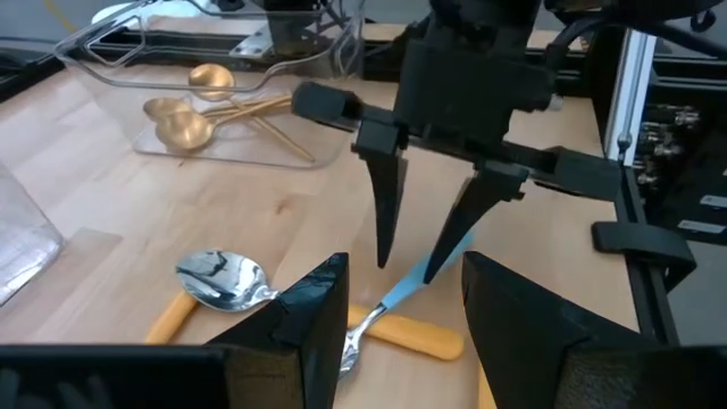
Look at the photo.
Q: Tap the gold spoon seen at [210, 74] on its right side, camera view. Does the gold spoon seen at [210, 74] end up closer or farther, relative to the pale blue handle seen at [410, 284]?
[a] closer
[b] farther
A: [b] farther
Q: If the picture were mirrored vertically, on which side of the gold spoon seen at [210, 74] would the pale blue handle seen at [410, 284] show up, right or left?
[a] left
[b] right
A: [b] right
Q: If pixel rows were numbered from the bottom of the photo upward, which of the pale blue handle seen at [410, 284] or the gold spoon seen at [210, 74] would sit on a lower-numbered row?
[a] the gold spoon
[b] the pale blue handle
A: [b] the pale blue handle
